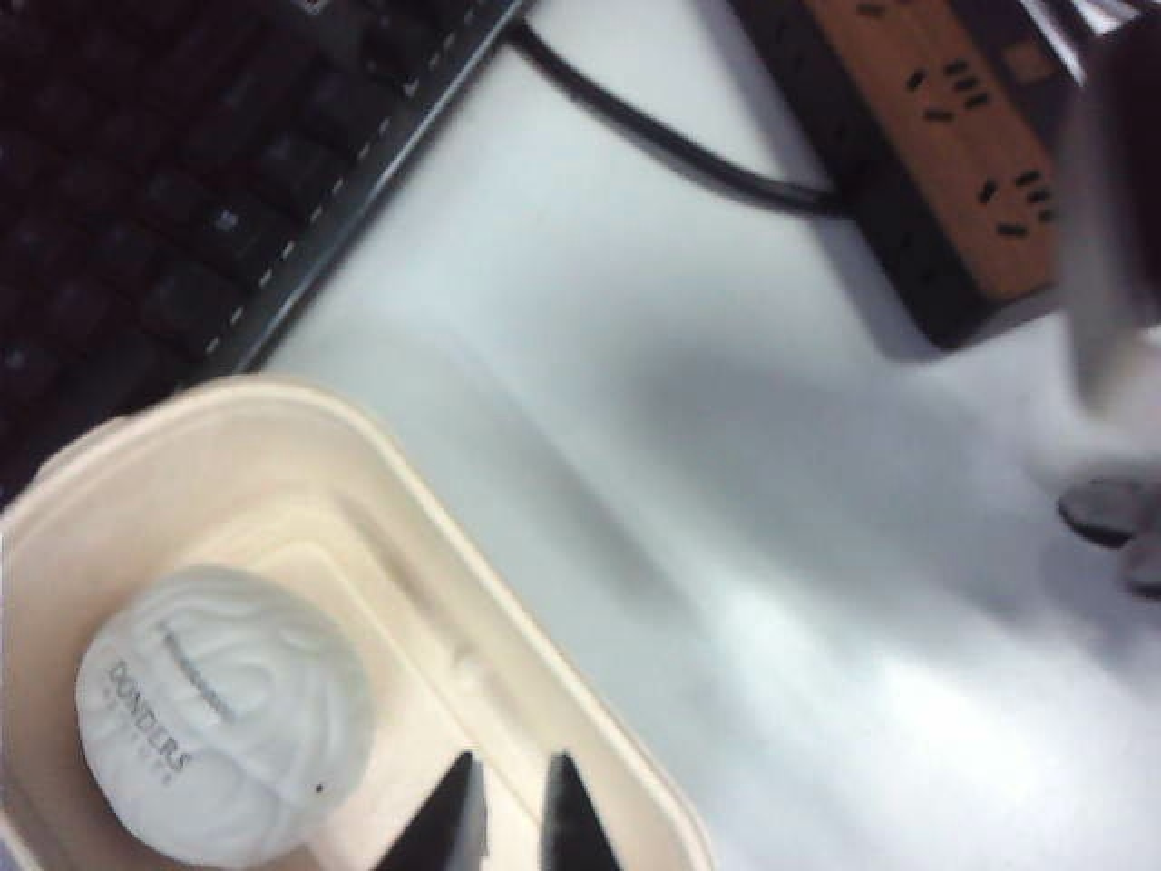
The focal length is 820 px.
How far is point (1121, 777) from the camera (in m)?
0.24
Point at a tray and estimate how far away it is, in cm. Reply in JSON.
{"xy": [599, 764], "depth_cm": 19.7}
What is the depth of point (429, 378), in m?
0.25
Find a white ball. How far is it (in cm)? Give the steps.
Pixel: (222, 733)
Opposite edges: (129, 606), (315, 829)
Size in pixels = sqrt((315 - 129)^2 + (829 - 606)^2) = 290 px
True size ≈ 6.8 cm
Distance = focal length * true size / size in pixels = 820 * 6.8 / 290 = 19.2 cm
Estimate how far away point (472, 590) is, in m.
0.20
